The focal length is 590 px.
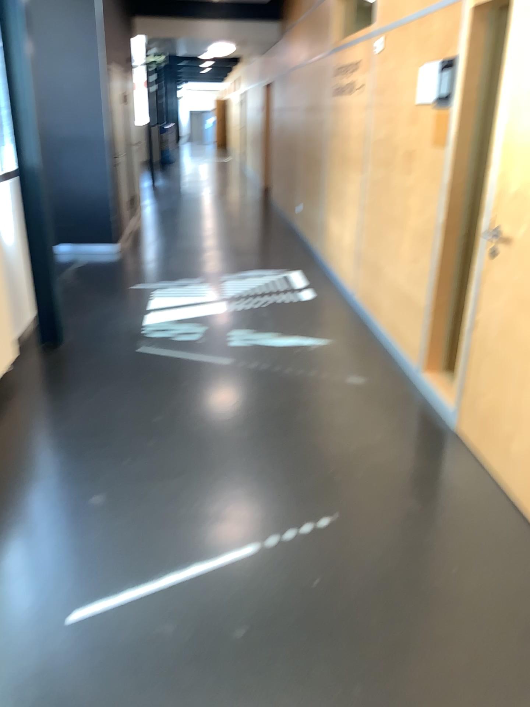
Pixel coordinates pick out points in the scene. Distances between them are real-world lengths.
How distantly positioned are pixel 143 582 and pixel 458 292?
232cm

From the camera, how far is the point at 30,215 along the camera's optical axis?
3.65 meters

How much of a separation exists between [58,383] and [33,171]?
136cm

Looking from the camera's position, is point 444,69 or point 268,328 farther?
point 268,328

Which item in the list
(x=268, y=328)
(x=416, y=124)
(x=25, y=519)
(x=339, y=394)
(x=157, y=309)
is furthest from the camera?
(x=157, y=309)

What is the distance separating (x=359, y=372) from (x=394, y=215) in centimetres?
112

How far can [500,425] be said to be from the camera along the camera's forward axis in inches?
103

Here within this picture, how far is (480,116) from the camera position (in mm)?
3041

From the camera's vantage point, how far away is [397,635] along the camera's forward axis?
185 cm

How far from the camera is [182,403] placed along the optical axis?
322cm

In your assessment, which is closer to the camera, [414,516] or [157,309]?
[414,516]

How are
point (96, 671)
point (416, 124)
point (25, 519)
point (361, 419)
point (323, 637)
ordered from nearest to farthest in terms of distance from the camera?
1. point (96, 671)
2. point (323, 637)
3. point (25, 519)
4. point (361, 419)
5. point (416, 124)

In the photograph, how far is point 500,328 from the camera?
2650 millimetres

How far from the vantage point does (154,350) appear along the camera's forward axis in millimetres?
3881

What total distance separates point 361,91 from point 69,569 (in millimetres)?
3965

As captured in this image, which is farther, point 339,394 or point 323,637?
point 339,394

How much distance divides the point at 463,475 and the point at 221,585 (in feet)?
4.16

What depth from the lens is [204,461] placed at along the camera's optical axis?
2730mm

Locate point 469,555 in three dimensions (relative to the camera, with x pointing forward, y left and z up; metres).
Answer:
(2.19, -0.76, -0.78)

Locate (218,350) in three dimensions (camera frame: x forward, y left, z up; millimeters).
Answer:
(3895, 303, -33)

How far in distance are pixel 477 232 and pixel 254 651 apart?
2061 mm

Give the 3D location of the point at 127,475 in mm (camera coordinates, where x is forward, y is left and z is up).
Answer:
(2613, 607, -573)

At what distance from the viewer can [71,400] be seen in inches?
127
